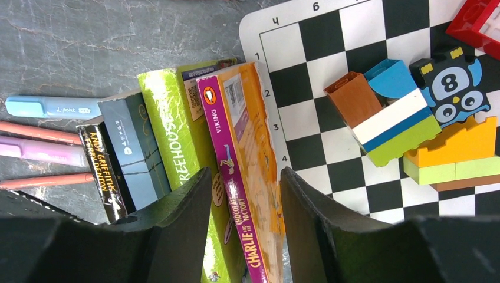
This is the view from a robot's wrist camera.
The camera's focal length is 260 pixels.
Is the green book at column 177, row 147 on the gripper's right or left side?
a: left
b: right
a
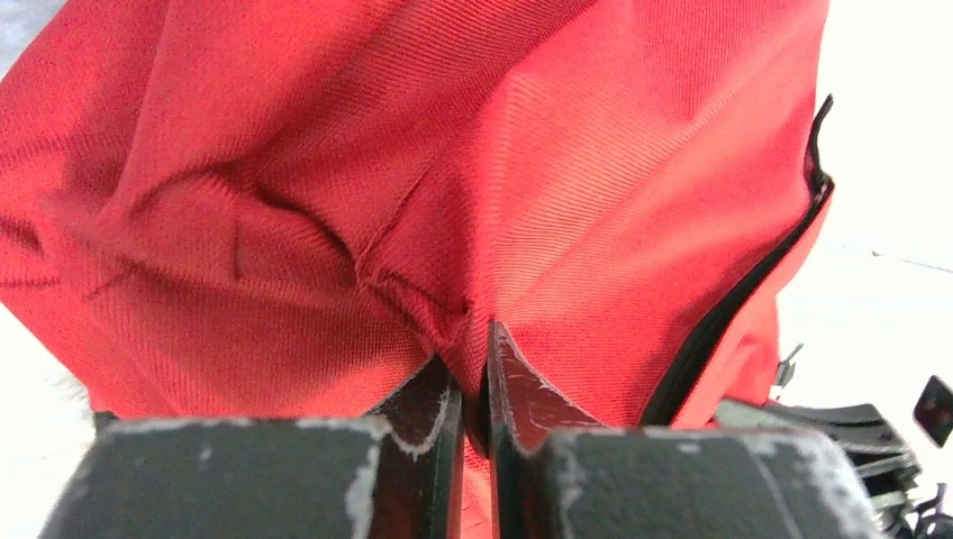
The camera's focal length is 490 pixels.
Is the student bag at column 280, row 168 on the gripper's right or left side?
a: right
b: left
b
